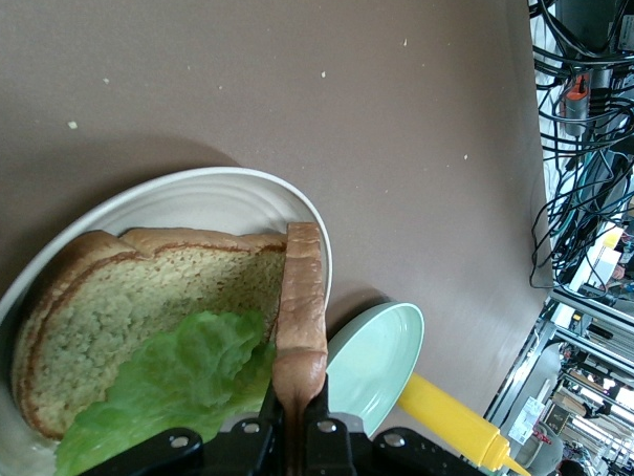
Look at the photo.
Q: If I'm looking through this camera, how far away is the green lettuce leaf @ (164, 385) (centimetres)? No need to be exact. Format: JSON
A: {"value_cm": 18}
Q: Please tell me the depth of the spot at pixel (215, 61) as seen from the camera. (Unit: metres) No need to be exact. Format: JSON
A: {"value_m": 0.19}
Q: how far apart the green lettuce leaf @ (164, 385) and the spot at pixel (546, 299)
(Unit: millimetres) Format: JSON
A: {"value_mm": 1291}
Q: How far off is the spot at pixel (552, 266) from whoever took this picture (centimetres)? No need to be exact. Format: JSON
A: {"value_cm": 108}
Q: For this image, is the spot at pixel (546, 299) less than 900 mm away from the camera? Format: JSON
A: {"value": false}
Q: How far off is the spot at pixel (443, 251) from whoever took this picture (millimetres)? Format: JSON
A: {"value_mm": 483}
